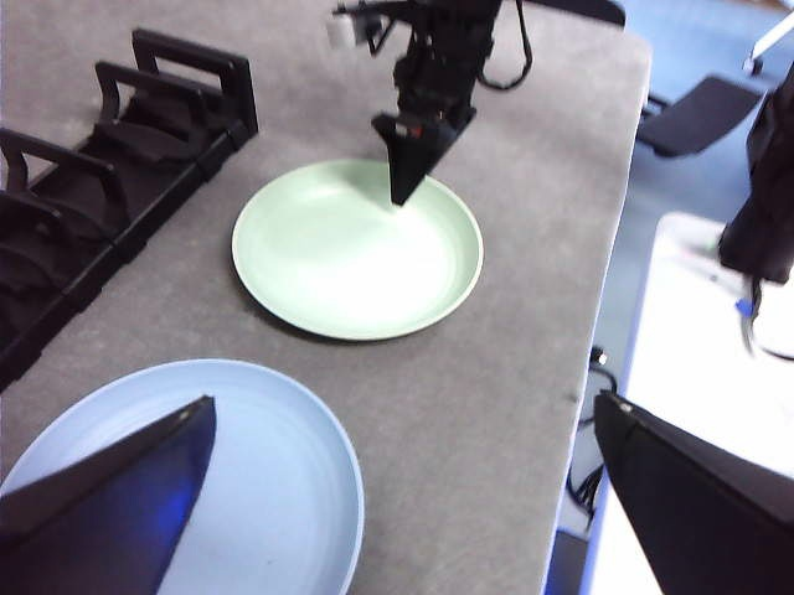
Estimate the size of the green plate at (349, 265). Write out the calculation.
Physical size ≈ 20.2 cm
Opposite edges: (232, 249), (481, 249)
Size in pixels = 481 − 232 = 249 px
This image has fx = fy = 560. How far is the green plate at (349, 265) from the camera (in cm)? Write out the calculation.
Depth = focal length × physical size ÷ size in pixels = 560 × 20.2 ÷ 249 = 45.4 cm
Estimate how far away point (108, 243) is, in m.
0.43
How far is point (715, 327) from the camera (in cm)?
45.4
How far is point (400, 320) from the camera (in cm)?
43.5
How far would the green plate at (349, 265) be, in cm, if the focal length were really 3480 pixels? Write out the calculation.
Depth = focal length × physical size ÷ size in pixels = 3480 × 20.2 ÷ 249 = 282.3 cm
